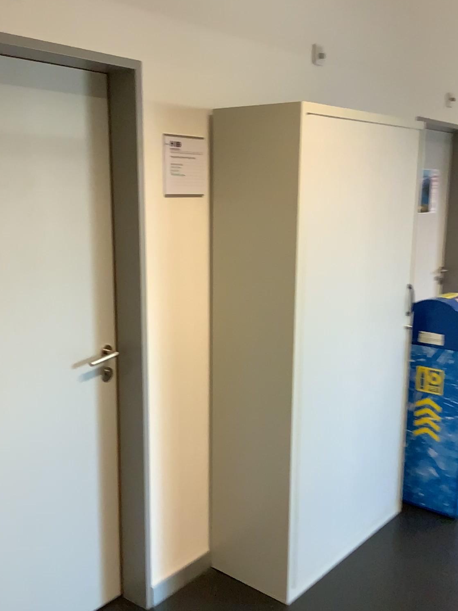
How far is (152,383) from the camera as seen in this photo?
242 centimetres

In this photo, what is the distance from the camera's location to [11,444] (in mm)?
2123

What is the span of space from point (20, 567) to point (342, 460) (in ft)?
4.38

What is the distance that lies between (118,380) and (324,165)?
1096mm

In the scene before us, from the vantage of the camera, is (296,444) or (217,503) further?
(217,503)

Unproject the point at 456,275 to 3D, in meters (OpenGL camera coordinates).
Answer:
(1.68, 0.22, -4.84)

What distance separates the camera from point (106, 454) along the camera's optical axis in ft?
8.09

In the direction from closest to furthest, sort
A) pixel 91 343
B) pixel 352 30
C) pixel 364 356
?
1. pixel 91 343
2. pixel 364 356
3. pixel 352 30

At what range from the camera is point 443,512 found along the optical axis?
10.7 ft

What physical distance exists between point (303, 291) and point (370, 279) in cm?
56

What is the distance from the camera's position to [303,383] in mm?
2417

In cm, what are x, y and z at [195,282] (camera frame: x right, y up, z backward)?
(-13, 9, -258)

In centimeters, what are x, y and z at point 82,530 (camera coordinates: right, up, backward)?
(-55, -84, -243)

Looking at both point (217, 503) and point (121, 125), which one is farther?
point (217, 503)

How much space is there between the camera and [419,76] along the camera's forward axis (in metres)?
3.87

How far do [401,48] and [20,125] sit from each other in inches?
96.4

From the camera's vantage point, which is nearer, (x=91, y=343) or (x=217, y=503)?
(x=91, y=343)

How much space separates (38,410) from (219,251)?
90cm

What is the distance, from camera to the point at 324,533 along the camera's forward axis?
270 cm

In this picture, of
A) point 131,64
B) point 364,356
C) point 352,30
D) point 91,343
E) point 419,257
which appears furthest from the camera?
point 419,257

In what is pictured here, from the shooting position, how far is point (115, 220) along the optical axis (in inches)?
91.8

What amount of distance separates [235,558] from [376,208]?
1.57 m

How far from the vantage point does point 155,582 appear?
8.37 ft
